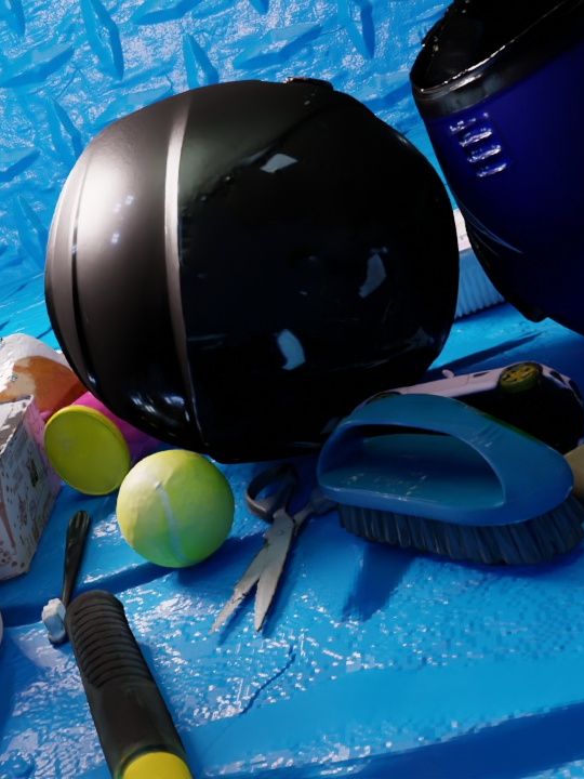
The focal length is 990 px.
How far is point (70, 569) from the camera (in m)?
0.605
